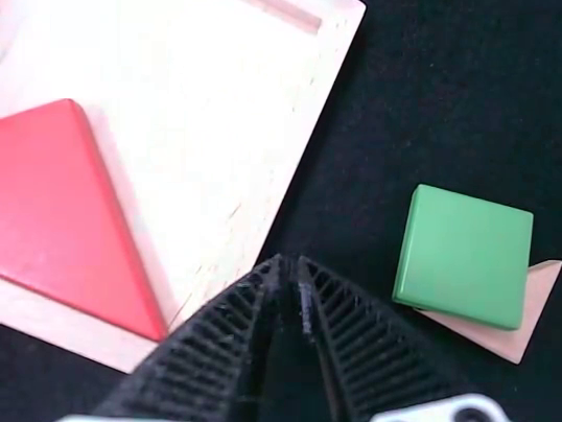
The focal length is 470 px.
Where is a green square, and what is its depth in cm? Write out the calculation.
Position in the image: (464, 257)
Edges: (402, 241), (527, 272)
Apparent size = √((527 - 402)² + (272 - 241)²) = 129 px
Actual size ≈ 3.6 cm
Depth = focal length · actual size / apparent size = 470 · 3.6 / 129 = 13.1 cm
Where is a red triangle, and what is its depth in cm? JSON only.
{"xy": [59, 215], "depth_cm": 12.7}
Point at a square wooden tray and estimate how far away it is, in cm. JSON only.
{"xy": [226, 100], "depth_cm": 13.9}
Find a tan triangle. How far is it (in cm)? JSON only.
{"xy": [536, 303], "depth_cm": 14.2}
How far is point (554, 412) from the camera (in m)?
0.149
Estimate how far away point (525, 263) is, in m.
0.135
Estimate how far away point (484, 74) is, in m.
0.154
